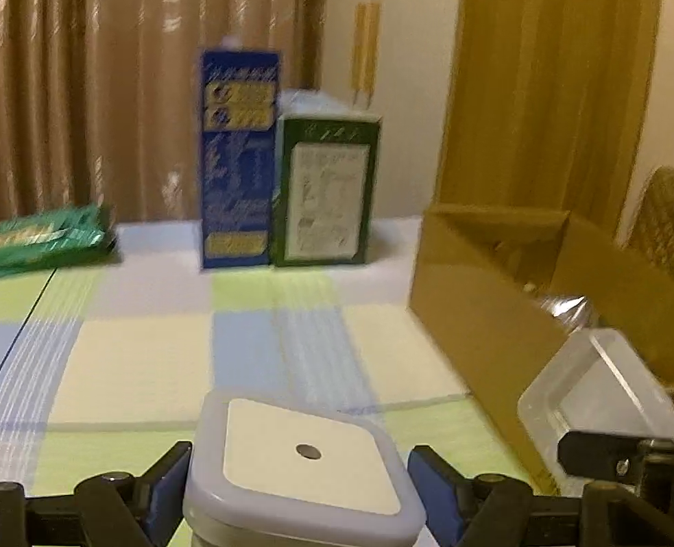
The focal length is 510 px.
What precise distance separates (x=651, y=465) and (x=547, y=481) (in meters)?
0.242

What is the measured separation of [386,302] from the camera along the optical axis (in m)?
0.616

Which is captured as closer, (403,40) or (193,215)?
(403,40)

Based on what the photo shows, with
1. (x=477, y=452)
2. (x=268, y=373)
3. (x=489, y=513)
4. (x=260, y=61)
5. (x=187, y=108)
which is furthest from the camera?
(x=187, y=108)

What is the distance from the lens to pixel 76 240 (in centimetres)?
60.3

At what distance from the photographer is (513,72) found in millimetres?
826

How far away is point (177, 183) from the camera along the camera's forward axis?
1.541m

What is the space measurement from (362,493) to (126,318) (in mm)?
473

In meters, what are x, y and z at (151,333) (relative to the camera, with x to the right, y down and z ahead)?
(-0.194, 0.060, 0.508)

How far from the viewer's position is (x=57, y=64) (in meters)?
1.229

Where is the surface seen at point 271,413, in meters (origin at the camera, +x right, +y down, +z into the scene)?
(-0.019, 0.040, 0.141)

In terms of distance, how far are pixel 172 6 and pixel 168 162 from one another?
19.46 inches

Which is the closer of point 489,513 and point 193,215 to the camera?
point 489,513

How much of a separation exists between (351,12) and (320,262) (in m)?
0.857

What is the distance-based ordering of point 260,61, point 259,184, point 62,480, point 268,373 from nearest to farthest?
point 62,480 → point 268,373 → point 260,61 → point 259,184

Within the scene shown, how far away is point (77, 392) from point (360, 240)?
1.337 feet

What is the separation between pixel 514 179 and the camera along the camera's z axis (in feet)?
3.024

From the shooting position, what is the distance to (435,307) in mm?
535

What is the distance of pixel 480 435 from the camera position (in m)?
0.421

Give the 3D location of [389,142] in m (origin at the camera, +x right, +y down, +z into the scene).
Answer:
(0.113, -0.283, 1.072)

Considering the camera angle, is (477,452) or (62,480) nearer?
(62,480)

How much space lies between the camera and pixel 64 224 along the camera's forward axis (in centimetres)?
61.7

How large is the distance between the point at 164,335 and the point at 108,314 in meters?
0.081
